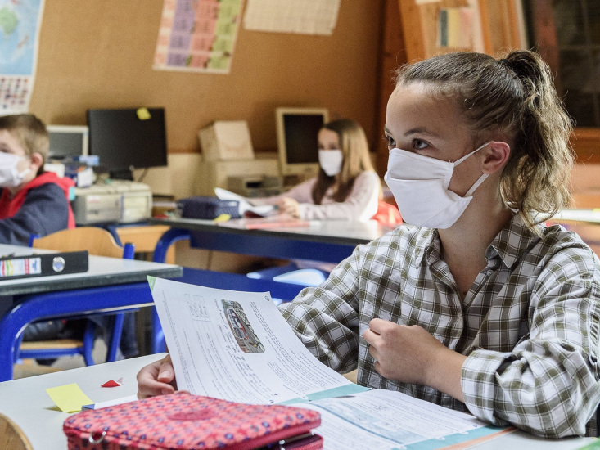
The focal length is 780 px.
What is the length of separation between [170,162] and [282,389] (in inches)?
166

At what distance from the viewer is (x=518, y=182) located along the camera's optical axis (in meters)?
1.12

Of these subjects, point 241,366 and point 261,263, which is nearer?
point 241,366

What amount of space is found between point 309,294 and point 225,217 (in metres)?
2.47

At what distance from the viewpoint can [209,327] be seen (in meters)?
1.05

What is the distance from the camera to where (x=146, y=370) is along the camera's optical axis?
1.01m

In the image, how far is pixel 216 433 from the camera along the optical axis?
0.68m

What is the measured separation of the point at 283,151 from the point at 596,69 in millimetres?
2238

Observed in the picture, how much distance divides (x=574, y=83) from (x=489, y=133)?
4.78 meters

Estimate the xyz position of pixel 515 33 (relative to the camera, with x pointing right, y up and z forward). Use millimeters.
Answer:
(1533, 1361, 5560)

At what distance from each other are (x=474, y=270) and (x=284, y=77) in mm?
4649

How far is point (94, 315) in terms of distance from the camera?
2419mm

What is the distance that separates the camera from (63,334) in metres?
2.54

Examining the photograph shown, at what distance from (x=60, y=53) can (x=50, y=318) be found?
2653 millimetres

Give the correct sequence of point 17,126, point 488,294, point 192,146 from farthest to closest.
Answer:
1. point 192,146
2. point 17,126
3. point 488,294

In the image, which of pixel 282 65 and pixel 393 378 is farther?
pixel 282 65

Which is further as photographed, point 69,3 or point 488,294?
point 69,3

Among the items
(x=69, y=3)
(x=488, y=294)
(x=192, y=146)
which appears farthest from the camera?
(x=192, y=146)

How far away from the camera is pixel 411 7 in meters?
5.31

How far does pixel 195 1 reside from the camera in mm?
4853

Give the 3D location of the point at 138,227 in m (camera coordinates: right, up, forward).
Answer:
(-0.89, -0.02, 4.30)

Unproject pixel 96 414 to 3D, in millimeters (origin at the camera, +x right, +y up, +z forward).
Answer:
(-198, -184, 761)

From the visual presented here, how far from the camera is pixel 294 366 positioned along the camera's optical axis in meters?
1.06
